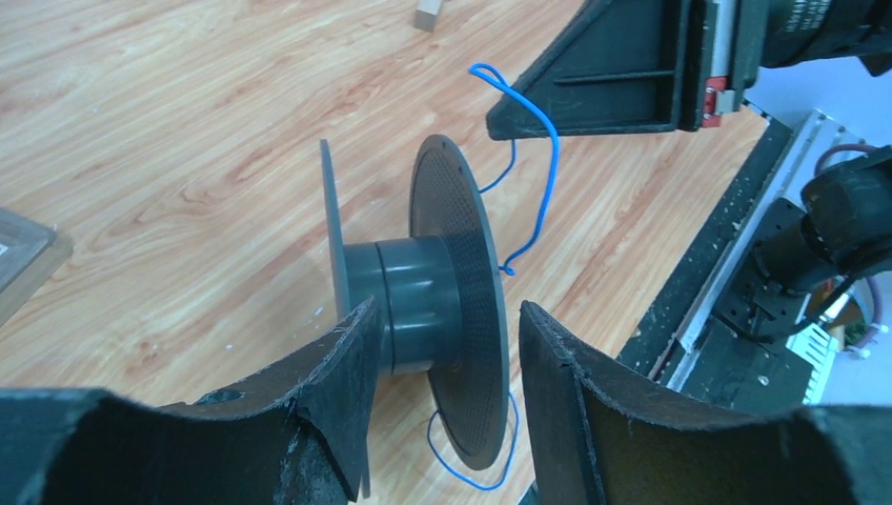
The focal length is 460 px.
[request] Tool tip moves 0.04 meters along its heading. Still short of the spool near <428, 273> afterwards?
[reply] yep
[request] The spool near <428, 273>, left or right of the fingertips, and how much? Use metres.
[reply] left: 0.01 meters
